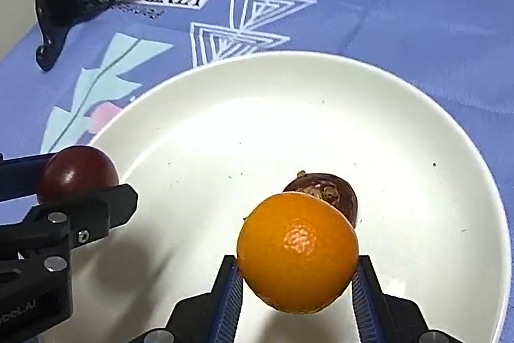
Which has less clearance from the photo's top edge, the orange seen at (297, 250) or the small red fruit seen at (80, 168)?
Options: the small red fruit | the orange
Answer: the small red fruit
If a gradient fades the image to black at its top edge, which of the orange seen at (297, 250) or the small red fruit seen at (80, 168) would be dimmed more?
Options: the orange | the small red fruit
Answer: the small red fruit
Assuming identical actual sizes, which would cover fewer pixels: the orange seen at (297, 250) or the small red fruit seen at (80, 168)?
Options: the small red fruit | the orange
Answer: the small red fruit
Which direction, right or left from the camera's perspective, does the orange seen at (297, 250) travel if someone pushes it directly toward the small red fruit seen at (80, 168)?
Options: left | right
Answer: left
To bring the small red fruit seen at (80, 168) into the middle of the view after focusing on the orange seen at (297, 250), should I tell the operator to pan right or left?
Options: left | right
Answer: left
If a photographer sorted just the small red fruit seen at (80, 168) and the orange seen at (297, 250) into near and far layers, would the small red fruit seen at (80, 168) go in the foreground or the background?
Options: the background | the foreground
Answer: the background
